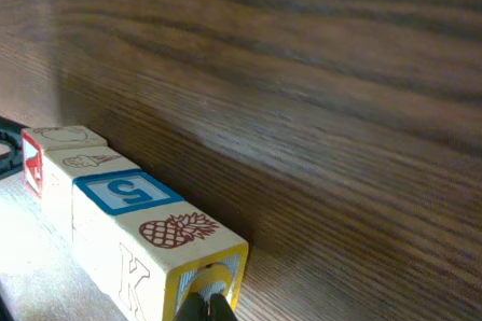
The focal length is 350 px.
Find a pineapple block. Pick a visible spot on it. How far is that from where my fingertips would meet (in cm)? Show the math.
Where the fingertips would meet: pixel (202, 310), depth ≈ 9.5 cm
Pineapple block: pixel (156, 252), depth ≈ 9.4 cm
Ahead = object depth - fingertip depth = 9.4 - 9.5 = -0.1 cm
Right of the fingertips ≈ -1.2 cm
Down from the fingertips ≈ -1.6 cm
Distance = √(ahead² + right² + down²) = √((-0.1)² + (-1.2)² + (-1.6)²) = 2.0 cm
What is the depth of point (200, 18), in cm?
11.2
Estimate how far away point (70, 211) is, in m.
0.129
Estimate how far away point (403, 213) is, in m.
0.077
